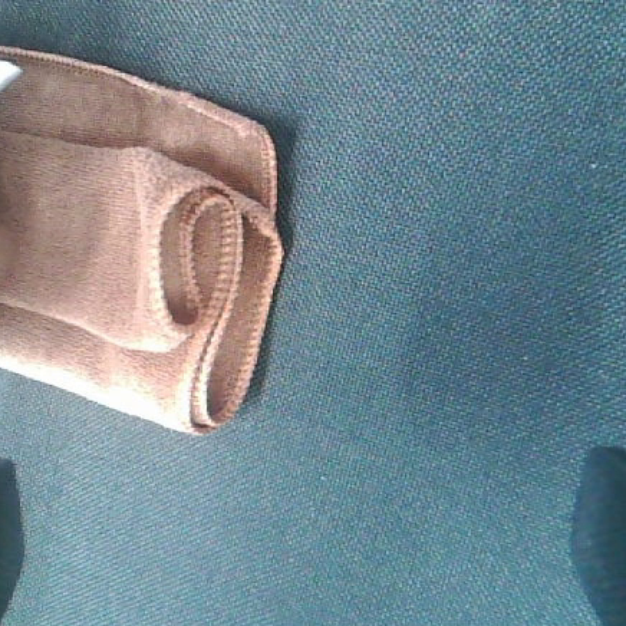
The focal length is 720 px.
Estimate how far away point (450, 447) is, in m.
0.222
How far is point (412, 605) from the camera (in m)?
0.231
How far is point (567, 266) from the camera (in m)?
0.204
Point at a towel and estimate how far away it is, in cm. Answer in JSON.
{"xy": [131, 190], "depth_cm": 21.2}
